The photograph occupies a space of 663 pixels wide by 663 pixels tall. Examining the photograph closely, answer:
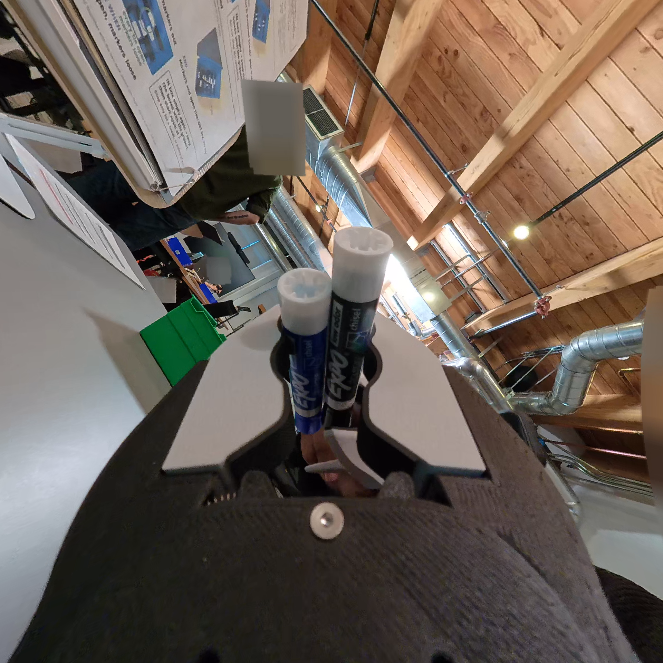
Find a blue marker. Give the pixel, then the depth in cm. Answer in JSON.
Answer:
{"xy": [305, 362], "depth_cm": 11.9}

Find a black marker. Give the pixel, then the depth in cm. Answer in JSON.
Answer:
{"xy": [349, 355], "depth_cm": 11.7}

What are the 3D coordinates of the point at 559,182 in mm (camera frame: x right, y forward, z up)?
(1777, 2163, 1156)

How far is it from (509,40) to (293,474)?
3.053 meters

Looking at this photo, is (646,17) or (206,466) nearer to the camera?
(206,466)

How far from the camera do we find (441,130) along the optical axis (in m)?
2.726

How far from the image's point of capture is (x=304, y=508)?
52mm

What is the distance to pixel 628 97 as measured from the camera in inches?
65.17

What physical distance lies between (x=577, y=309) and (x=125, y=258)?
11.042ft

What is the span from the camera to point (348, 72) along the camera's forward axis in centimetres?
328.6

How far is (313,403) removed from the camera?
14.2cm

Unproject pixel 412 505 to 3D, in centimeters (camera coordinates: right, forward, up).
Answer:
(1.5, 5.2, -3.3)

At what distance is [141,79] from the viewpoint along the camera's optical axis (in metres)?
0.280

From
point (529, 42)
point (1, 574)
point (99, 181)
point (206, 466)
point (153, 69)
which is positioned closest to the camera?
point (206, 466)

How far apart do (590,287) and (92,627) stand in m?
2.791

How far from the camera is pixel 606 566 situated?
2.215 meters

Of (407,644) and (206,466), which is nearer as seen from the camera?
(407,644)

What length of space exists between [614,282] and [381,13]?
10.225ft

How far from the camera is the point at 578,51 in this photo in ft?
4.861
